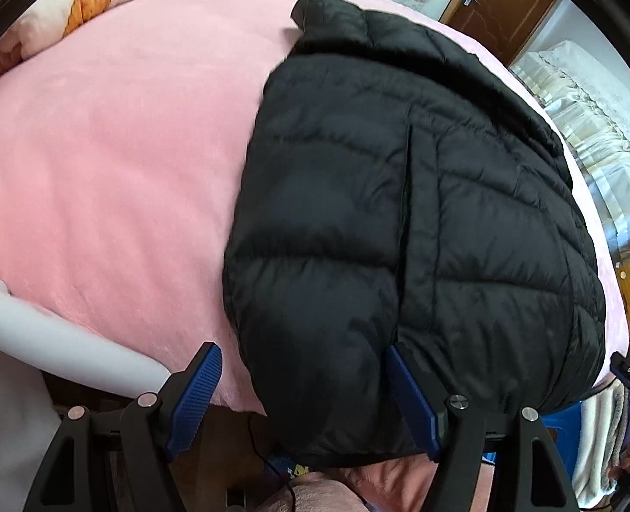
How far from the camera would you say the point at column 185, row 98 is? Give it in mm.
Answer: About 190 millimeters.
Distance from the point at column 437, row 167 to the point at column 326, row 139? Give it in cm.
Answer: Estimated: 8.3 centimeters.
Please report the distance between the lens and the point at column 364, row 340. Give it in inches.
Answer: I'd estimate 4.7 inches.
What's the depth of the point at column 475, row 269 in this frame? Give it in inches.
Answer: 6.0 inches, roughly.
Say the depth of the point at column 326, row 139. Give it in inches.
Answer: Close to 6.7 inches.
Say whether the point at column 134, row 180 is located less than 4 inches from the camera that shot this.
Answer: no
